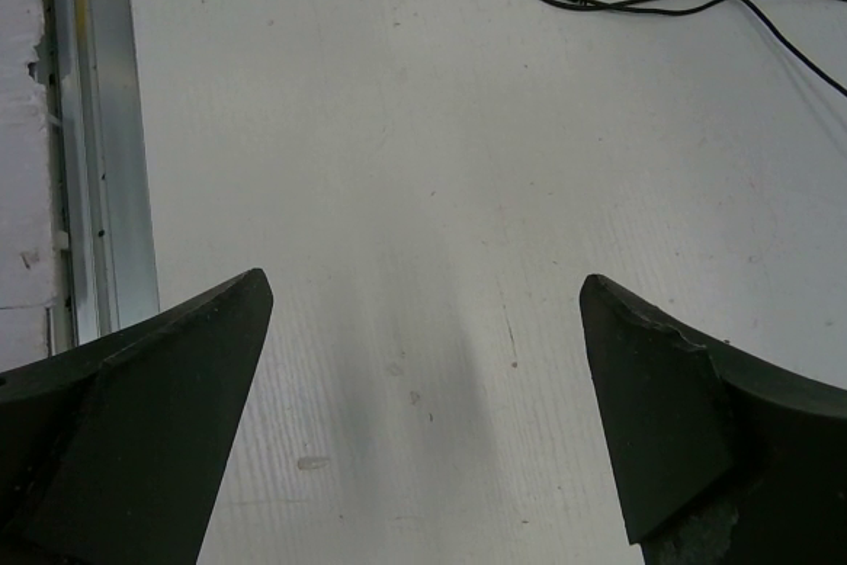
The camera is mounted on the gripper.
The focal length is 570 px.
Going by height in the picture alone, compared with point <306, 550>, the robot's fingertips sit higher.
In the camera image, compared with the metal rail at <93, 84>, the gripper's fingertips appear lower.
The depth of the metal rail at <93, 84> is 285 mm.
